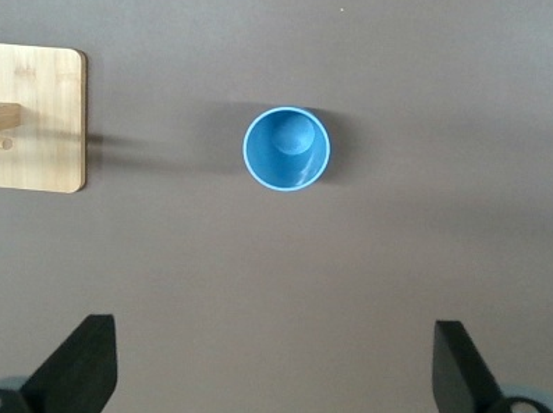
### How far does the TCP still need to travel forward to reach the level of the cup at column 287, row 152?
I'd say 0.435m.

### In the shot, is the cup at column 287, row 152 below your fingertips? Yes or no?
No.

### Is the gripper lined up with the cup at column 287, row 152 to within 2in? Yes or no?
Yes.

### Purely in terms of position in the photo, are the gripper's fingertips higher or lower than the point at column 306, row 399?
In the photo, the gripper's fingertips appear higher than the point at column 306, row 399.

